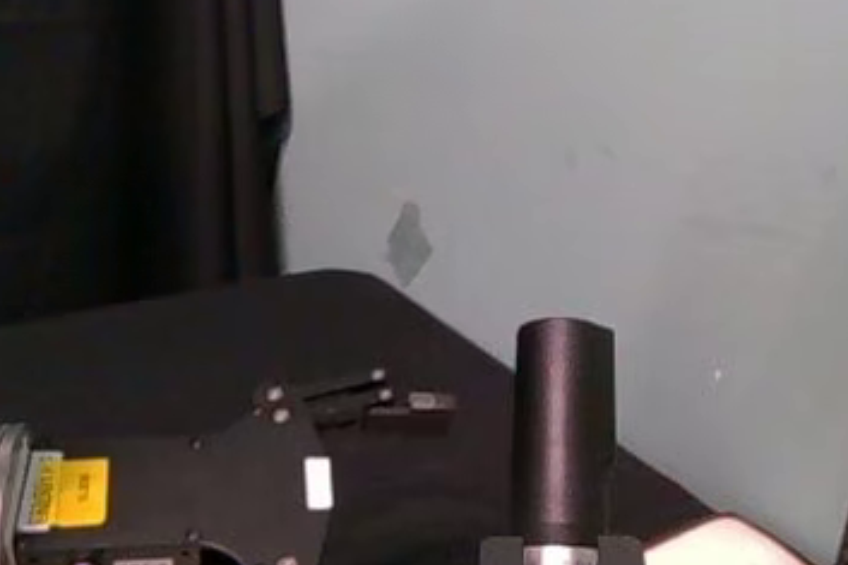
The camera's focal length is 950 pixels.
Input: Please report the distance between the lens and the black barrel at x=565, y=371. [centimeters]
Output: Around 17.4 centimeters.
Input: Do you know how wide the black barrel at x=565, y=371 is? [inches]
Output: It's about 0.7 inches across.
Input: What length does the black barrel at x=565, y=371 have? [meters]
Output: It measures roughly 0.041 meters.
